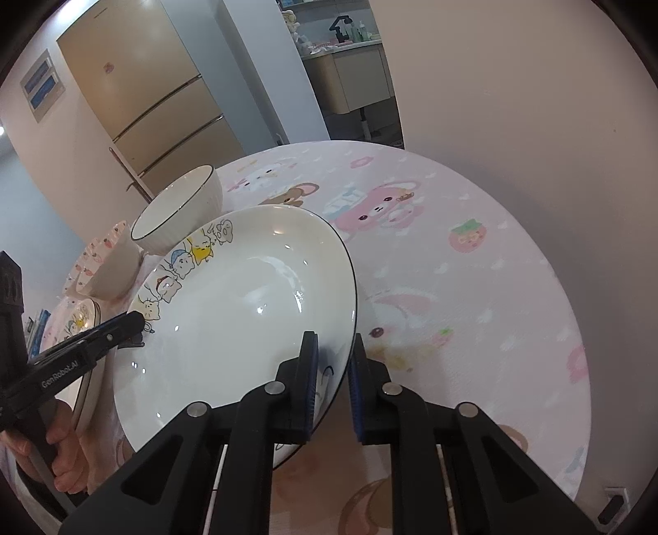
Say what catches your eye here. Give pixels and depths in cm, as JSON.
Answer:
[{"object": "cat plate", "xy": [247, 309], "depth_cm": 16.9}, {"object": "table", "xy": [473, 288], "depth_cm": 13.3}]

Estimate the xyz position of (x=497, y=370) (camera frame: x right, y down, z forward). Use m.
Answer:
(0.087, 0.049, 0.102)

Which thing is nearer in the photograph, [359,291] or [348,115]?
[359,291]

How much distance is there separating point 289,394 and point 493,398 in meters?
0.099

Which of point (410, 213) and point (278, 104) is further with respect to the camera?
point (278, 104)

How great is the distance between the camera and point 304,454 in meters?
0.106

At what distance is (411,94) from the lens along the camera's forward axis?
315 millimetres

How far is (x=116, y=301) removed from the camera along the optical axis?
0.255 metres

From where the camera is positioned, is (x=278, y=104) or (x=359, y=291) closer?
(x=359, y=291)

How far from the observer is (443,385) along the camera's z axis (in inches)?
4.26

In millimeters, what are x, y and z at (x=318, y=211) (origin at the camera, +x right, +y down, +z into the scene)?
(-8, -56, 219)

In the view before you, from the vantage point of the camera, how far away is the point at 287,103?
110.0 centimetres

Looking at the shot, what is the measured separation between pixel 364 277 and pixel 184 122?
3.989 feet

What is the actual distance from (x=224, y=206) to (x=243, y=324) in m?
0.188

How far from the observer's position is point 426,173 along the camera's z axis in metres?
0.211

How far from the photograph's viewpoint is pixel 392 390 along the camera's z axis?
7.3 cm

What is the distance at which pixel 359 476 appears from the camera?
93mm

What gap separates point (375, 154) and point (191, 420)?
0.282 metres
